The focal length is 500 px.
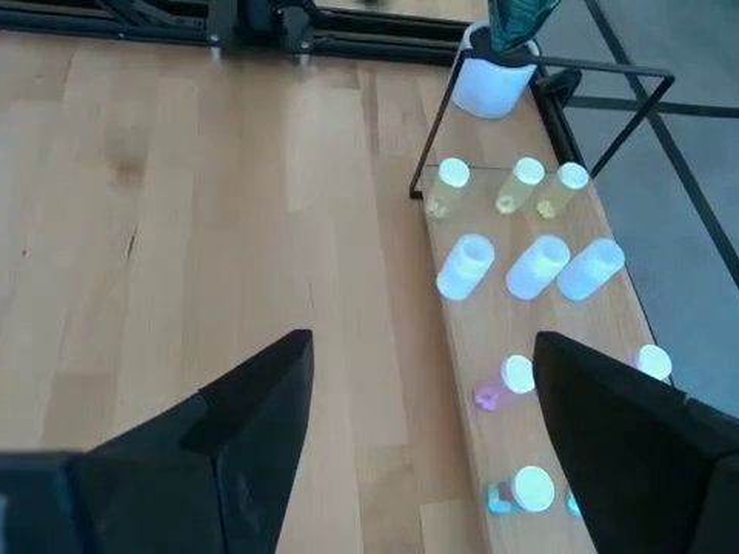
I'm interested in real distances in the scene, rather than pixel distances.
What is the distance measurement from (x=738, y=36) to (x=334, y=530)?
3.31 m

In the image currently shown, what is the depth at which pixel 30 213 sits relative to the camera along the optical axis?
467 millimetres

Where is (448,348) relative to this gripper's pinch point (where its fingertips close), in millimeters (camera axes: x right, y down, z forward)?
(62, 49, 359)

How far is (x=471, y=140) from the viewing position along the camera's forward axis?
61.6 centimetres

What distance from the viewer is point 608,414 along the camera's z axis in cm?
7.7

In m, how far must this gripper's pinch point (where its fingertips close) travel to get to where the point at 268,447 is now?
0.04

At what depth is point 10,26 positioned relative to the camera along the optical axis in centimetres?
57.5

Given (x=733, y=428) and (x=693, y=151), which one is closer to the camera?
(x=733, y=428)

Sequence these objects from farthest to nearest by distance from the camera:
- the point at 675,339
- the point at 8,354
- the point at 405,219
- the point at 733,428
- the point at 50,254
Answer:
the point at 675,339 → the point at 405,219 → the point at 50,254 → the point at 8,354 → the point at 733,428

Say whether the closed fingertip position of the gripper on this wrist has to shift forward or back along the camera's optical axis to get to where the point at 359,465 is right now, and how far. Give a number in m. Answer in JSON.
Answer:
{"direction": "forward", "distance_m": 0.295}

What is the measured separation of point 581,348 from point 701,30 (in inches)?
128.87

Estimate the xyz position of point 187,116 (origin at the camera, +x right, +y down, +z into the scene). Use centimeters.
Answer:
(-20.3, -17.9, 55.7)

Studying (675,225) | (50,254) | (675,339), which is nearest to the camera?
(50,254)

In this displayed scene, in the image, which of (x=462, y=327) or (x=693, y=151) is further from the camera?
(x=693, y=151)

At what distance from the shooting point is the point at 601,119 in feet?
6.69

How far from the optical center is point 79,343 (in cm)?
41.6

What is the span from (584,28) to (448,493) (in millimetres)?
2590

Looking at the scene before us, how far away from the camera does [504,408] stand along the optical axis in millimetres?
400

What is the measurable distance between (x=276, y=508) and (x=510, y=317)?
386 mm

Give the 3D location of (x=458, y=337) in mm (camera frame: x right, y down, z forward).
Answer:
(76, 52, 426)

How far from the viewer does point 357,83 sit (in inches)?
24.76

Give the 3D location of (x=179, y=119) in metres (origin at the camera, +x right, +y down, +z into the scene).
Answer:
(-0.210, -0.174, 0.552)

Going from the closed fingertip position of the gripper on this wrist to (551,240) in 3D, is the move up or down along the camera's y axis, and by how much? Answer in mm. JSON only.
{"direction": "up", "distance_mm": 48}

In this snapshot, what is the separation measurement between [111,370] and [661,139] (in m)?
2.26

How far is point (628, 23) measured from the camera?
2.47 metres

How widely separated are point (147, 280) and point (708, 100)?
263.8cm
